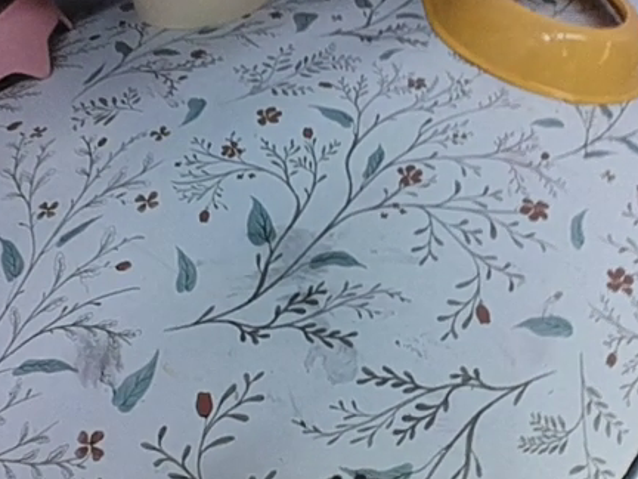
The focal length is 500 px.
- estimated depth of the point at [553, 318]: 22.5 cm.
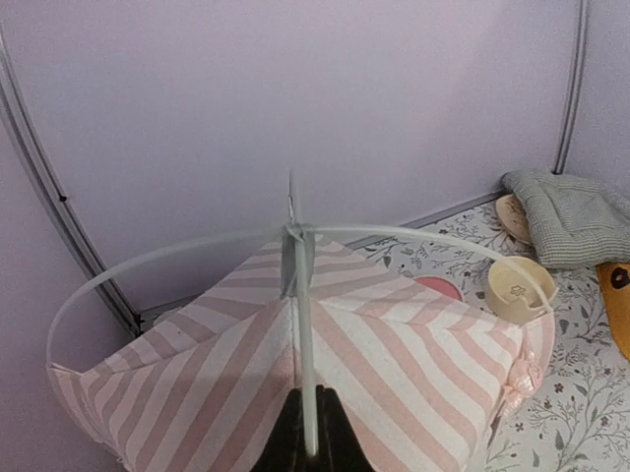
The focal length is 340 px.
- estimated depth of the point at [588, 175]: 73.2 cm.
